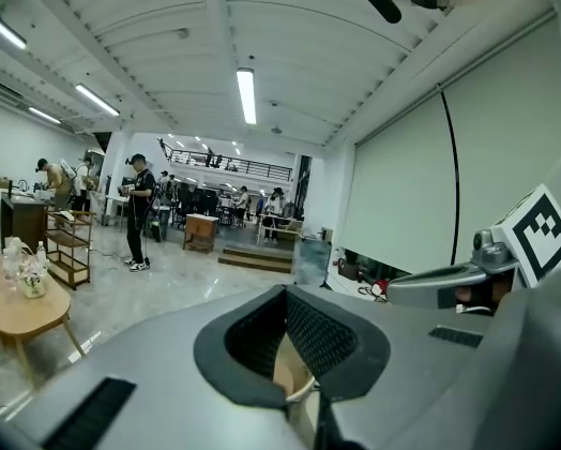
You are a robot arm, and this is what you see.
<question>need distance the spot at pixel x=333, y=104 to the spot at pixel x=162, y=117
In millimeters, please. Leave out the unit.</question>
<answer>3392</answer>
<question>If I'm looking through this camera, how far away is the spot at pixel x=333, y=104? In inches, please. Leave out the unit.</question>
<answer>76.0</answer>
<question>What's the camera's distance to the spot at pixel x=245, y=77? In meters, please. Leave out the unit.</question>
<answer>1.289</answer>
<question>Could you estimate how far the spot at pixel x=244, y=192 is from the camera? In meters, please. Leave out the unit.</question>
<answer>4.596</answer>
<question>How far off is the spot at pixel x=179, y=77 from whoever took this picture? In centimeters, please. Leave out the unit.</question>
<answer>156.0</answer>
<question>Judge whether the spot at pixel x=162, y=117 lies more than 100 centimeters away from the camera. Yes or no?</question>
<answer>yes</answer>
